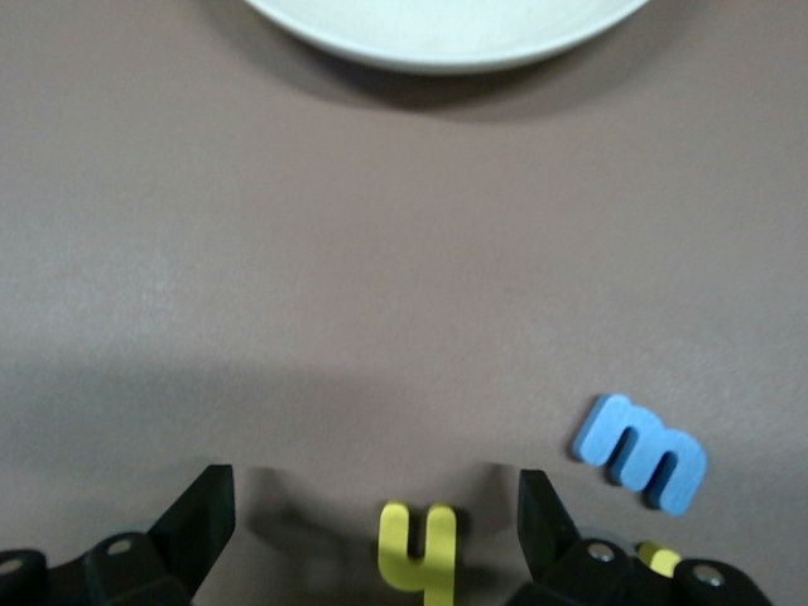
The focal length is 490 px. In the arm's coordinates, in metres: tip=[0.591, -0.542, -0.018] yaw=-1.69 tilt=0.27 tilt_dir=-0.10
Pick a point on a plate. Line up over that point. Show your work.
Plate: pixel (417, 37)
Where the gripper would land: (377, 493)
Offset right in the picture: about 0.017 m
Offset up in the picture: about 0.162 m
Picture right, in the arm's axes = (cos(yaw), sin(yaw)) = (cos(-1.69), sin(-1.69)) = (-0.119, -0.993)
Picture up, in the arm's axes = (-sin(yaw), cos(yaw)) = (0.993, -0.119)
Move = offset right * picture right + offset up * picture up = 0.017 * (-0.119, -0.993) + 0.162 * (0.993, -0.119) = (0.159, -0.036) m
Goal = tip + move = (0.591, -0.542) + (0.159, -0.036) = (0.750, -0.578) m
Distance to move = sqrt(0.159^2 + (-0.036)^2) = 0.163 m
Lined up already (within 0.02 m)? 0.163 >= 0.02, so no
